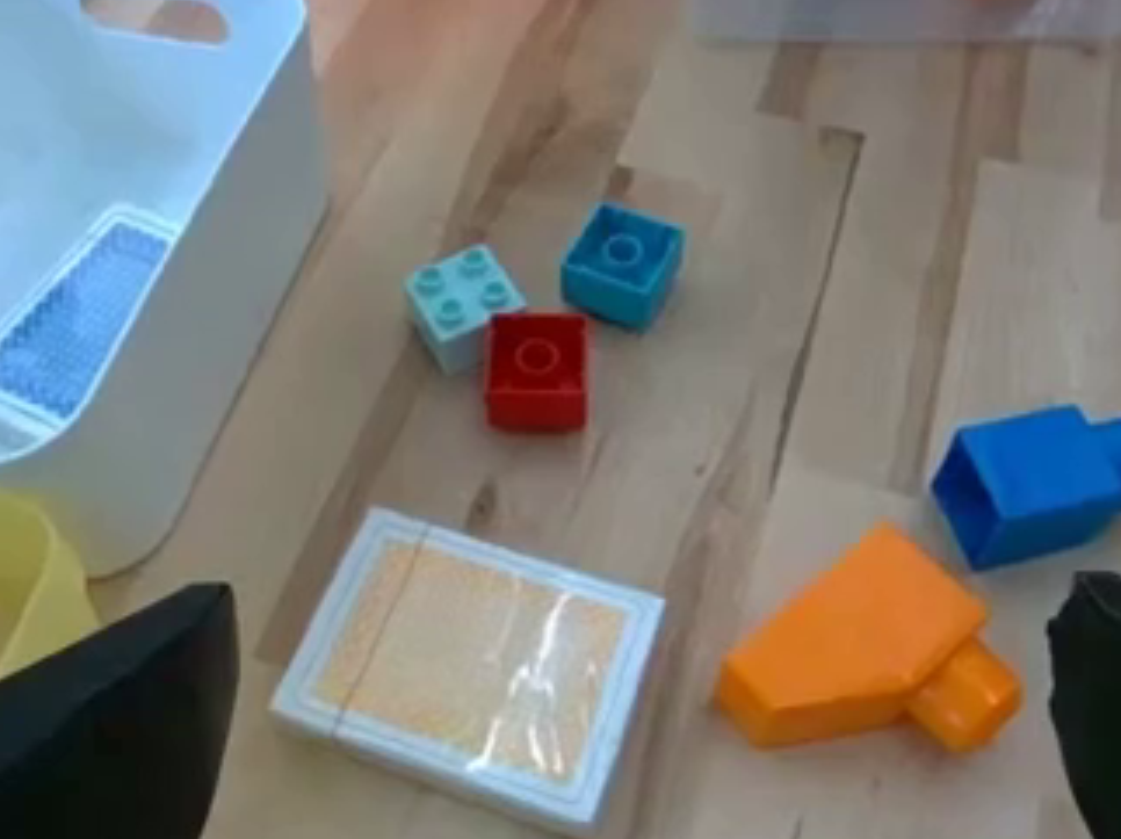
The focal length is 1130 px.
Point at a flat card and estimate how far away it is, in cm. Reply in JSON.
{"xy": [464, 673], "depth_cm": 30.3}
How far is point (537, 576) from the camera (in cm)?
31.8
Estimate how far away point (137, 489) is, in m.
0.319
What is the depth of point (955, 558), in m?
0.336
